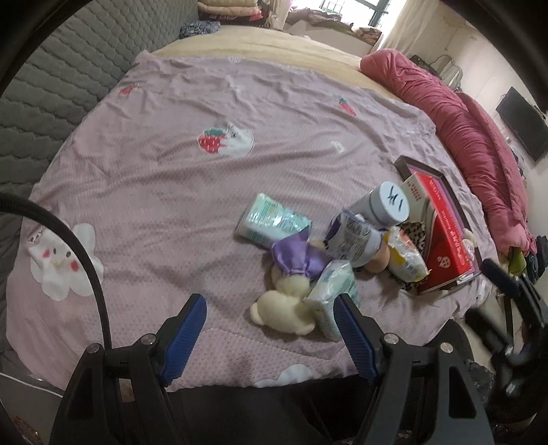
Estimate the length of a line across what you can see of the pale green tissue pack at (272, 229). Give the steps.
True size ≈ 5.3 cm
Edge pixels: (263, 246), (285, 207)
Apparent size = √((285 − 263)² + (246 − 207)²) = 45 px
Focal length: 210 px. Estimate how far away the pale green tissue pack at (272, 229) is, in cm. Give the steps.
Distance = focal length × true size / apparent size = 210 × 5.3 / 45 = 24.7 cm
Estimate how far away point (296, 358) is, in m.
0.193
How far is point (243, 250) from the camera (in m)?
0.229
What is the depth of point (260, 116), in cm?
36.3
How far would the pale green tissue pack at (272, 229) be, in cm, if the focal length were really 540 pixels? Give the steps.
Distance = focal length × true size / apparent size = 540 × 5.3 / 45 = 63.6 cm
